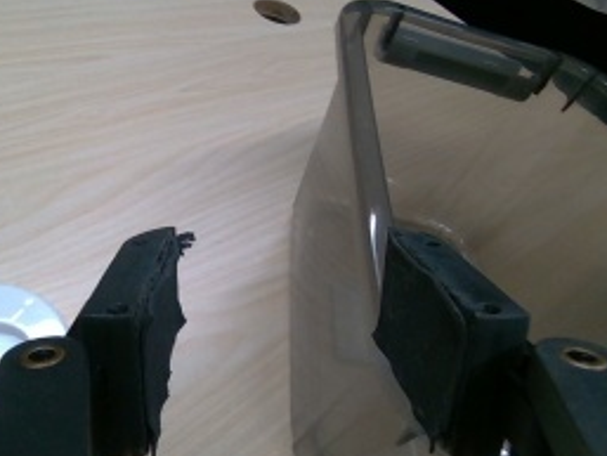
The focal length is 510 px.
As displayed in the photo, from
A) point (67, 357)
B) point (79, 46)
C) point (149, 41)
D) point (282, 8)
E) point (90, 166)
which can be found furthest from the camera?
point (282, 8)

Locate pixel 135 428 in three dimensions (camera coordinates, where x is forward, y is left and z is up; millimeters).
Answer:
(75, 26, -31)

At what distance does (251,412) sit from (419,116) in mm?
174

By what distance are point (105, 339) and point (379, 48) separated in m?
0.222

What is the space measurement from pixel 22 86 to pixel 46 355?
329mm

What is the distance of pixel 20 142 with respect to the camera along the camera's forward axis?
0.300 m

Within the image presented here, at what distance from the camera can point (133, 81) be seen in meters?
0.375

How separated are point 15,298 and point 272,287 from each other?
0.137 metres

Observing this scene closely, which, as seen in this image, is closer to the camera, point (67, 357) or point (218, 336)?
point (67, 357)

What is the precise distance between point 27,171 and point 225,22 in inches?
10.24

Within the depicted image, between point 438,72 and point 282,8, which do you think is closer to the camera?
point 438,72

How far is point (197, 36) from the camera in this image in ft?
1.456

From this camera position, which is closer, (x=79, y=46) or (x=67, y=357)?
(x=67, y=357)

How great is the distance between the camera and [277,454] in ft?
0.769

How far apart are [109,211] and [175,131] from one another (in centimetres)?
9.0

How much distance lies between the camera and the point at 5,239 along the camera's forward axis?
0.836 ft

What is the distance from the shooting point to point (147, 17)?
0.440m

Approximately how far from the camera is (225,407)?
0.787ft

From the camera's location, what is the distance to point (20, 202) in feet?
0.895

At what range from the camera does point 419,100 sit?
27.4cm

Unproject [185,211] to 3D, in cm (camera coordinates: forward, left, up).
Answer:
(31.1, 7.3, 1.0)

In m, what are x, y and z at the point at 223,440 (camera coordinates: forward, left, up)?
(0.229, 0.037, -0.098)

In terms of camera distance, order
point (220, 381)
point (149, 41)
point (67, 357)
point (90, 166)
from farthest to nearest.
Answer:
point (149, 41) → point (90, 166) → point (220, 381) → point (67, 357)
